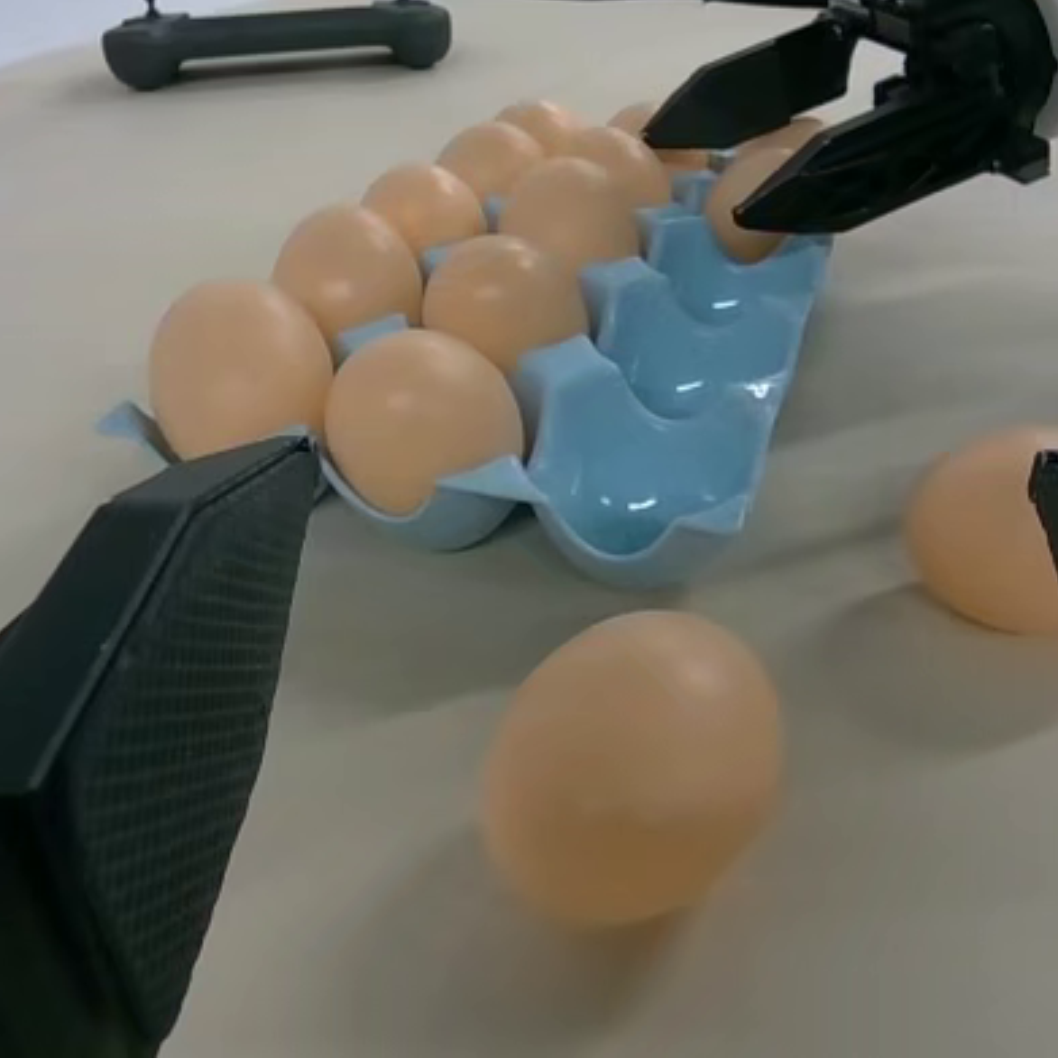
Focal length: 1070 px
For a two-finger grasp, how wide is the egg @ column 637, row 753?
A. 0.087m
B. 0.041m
B
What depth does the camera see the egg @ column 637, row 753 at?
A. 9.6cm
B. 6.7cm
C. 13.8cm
C
